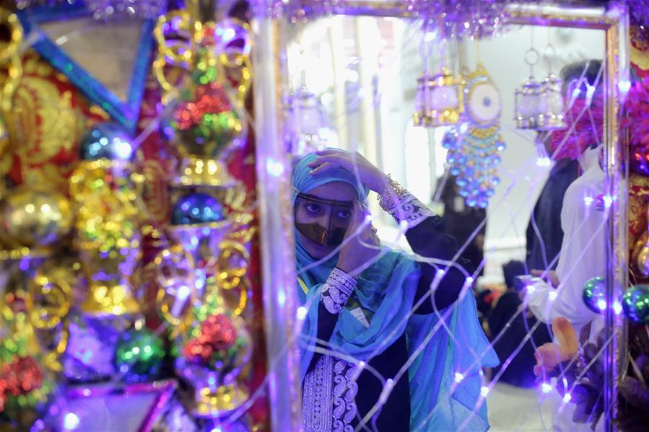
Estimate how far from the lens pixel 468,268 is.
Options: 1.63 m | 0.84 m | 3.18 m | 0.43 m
1.63 m
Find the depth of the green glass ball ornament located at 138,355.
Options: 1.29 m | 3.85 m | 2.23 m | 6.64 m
1.29 m
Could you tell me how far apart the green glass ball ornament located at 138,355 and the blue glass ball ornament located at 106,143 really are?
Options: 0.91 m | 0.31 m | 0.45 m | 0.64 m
0.31 m
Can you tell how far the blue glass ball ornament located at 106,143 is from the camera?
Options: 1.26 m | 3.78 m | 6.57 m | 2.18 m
1.26 m
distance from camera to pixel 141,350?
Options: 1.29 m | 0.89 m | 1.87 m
1.29 m
